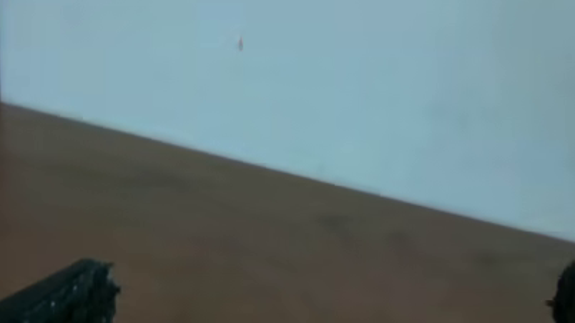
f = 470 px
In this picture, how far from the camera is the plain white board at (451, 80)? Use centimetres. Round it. 58
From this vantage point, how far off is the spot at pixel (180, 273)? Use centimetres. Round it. 46
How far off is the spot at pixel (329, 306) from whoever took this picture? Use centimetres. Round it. 44
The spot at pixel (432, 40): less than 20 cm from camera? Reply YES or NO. NO
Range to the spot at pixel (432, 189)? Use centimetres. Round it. 64
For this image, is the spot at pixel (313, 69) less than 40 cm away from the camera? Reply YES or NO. NO
